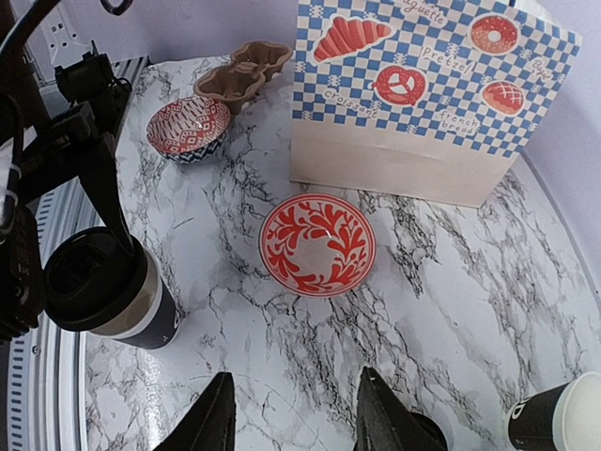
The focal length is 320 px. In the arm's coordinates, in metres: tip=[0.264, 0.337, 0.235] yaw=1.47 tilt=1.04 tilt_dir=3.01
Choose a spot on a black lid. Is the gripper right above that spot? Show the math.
Black lid: at (92, 277)
Going straight down, the gripper lands at: (281, 405)
Offset right in the picture ≈ -0.121 m
Offset up in the picture ≈ 0.059 m
Picture right, in the arm's axes = (cos(yaw), sin(yaw)) = (cos(1.47), sin(1.47)) = (0.101, 0.995)
Picture up, in the arm's axes = (-sin(yaw), cos(yaw)) = (-0.995, 0.101)
Move = offset right · picture right + offset up · picture up = -0.121 · (0.101, 0.995) + 0.059 · (-0.995, 0.101) = (-0.071, -0.114) m
Goal = tip + move = (0.264, 0.337) + (-0.071, -0.114) = (0.193, 0.223) m
Length of the move = √((-0.071)² + (-0.114)²) = 0.134 m
Lined up (within 0.02 m)? 0.134 ≥ 0.02, so no
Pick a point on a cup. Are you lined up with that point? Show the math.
Cup: at (541, 431)
Going straight down, the gripper lands at: (281, 405)
Offset right in the picture ≈ 0.239 m
Offset up in the picture ≈ -0.065 m
Picture right, in the arm's axes = (cos(yaw), sin(yaw)) = (cos(1.47), sin(1.47)) = (0.101, 0.995)
Picture up, in the arm's axes = (-sin(yaw), cos(yaw)) = (-0.995, 0.101)
Move = offset right · picture right + offset up · picture up = 0.239 · (0.101, 0.995) + (-0.065) · (-0.995, 0.101) = (0.089, 0.231) m
Goal = tip + move = (0.264, 0.337) + (0.089, 0.231) = (0.353, 0.568) m
Length of the move = √(0.089² + 0.231²) = 0.248 m
Lined up (within 0.02 m)? 0.248 ≥ 0.02, so no
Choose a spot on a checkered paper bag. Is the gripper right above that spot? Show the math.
Checkered paper bag: at (423, 96)
Going straight down, the gripper lands at: (281, 405)
Offset right in the picture ≈ 0.138 m
Offset up in the picture ≈ 0.262 m
Picture right, in the arm's axes = (cos(yaw), sin(yaw)) = (cos(1.47), sin(1.47)) = (0.101, 0.995)
Picture up, in the arm's axes = (-sin(yaw), cos(yaw)) = (-0.995, 0.101)
Move = offset right · picture right + offset up · picture up = 0.138 · (0.101, 0.995) + 0.262 · (-0.995, 0.101) = (-0.247, 0.164) m
Goal = tip + move = (0.264, 0.337) + (-0.247, 0.164) = (0.017, 0.501) m
Length of the move = √((-0.247)² + 0.164²) = 0.296 m
Lined up (within 0.02 m)? 0.296 ≥ 0.02, so no
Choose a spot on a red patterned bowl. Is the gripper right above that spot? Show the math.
Red patterned bowl: at (317, 240)
Going straight down, the gripper lands at: (281, 405)
Offset right in the picture ≈ 0.040 m
Offset up in the picture ≈ 0.176 m
Picture right, in the arm's axes = (cos(yaw), sin(yaw)) = (cos(1.47), sin(1.47)) = (0.101, 0.995)
Picture up, in the arm's axes = (-sin(yaw), cos(yaw)) = (-0.995, 0.101)
Move = offset right · picture right + offset up · picture up = 0.040 · (0.101, 0.995) + 0.176 · (-0.995, 0.101) = (-0.171, 0.058) m
Goal = tip + move = (0.264, 0.337) + (-0.171, 0.058) = (0.093, 0.395) m
Length of the move = √((-0.171)² + 0.058²) = 0.181 m
Lined up (within 0.02 m)? 0.181 ≥ 0.02, so no
